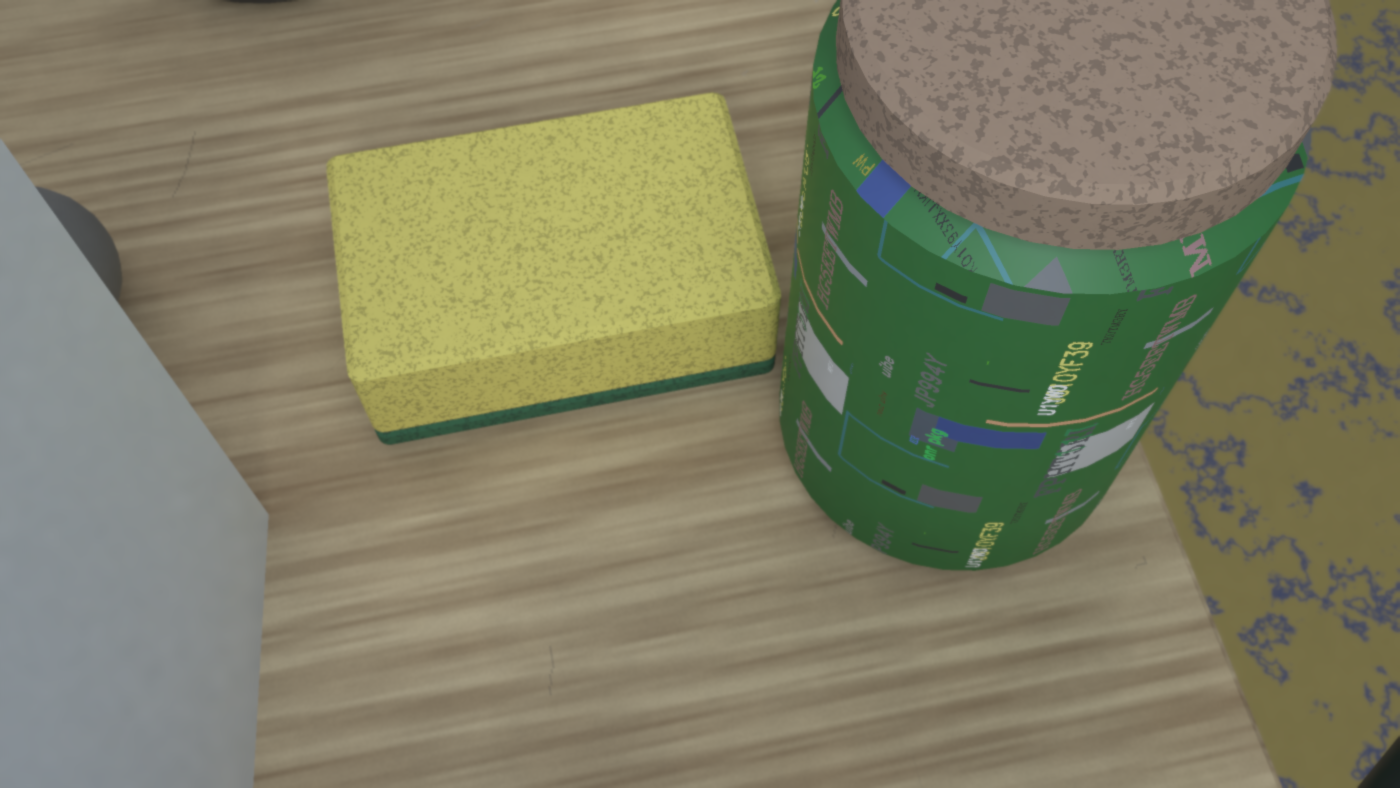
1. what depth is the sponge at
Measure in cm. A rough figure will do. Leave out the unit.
31
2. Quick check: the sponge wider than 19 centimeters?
No
